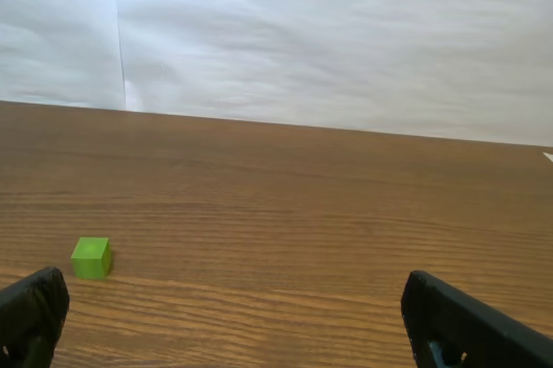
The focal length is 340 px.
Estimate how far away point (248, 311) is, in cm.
29.2
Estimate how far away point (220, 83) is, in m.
0.603
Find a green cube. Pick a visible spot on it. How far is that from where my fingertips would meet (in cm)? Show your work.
Where the fingertips would meet: pixel (234, 288), depth ≈ 9.9 cm
Green cube: pixel (91, 256), depth ≈ 30.0 cm
Ahead = object depth - fingertip depth = 30.0 - 9.9 = 20.1 cm
Right of the fingertips ≈ -12.5 cm
Down from the fingertips ≈ 3.4 cm
Distance = sqrt(ahead^2 + right^2 + down^2) = sqrt(20.1^2 + (-12.5)^2 + 3.4^2) = 23.9 cm
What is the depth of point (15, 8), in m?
0.556
